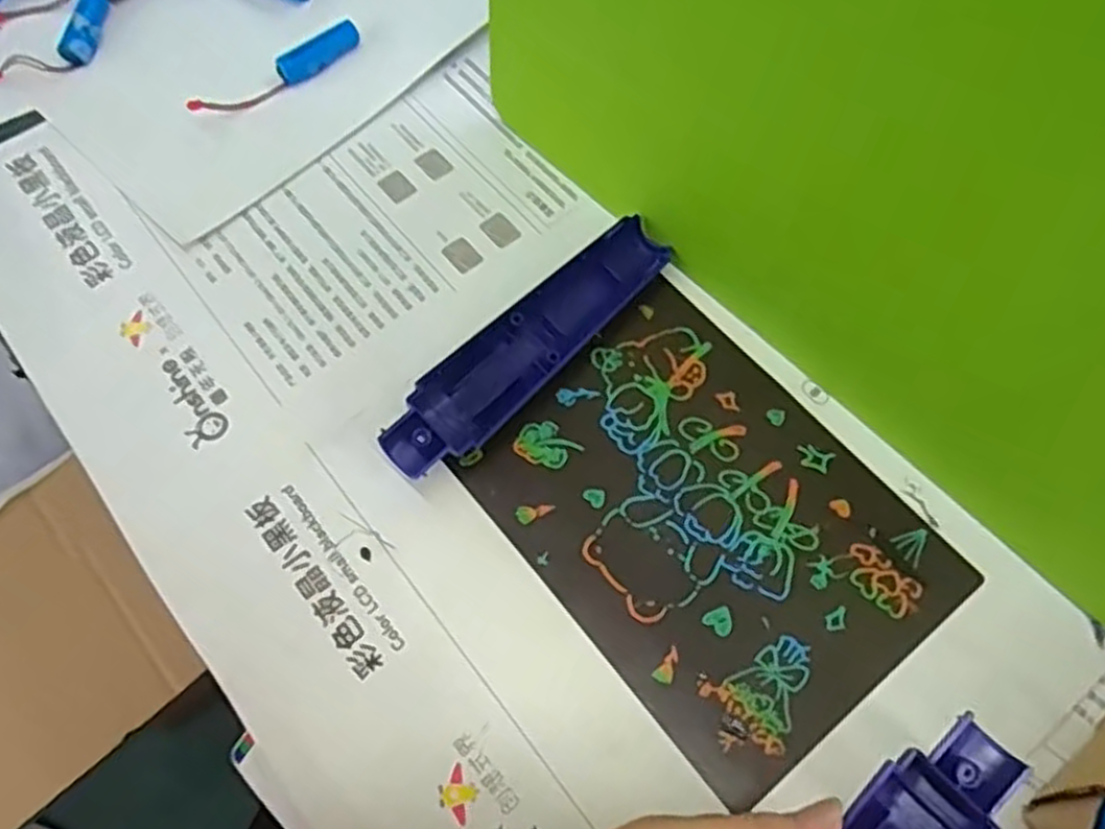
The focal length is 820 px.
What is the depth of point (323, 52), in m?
0.466
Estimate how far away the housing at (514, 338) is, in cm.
38.1
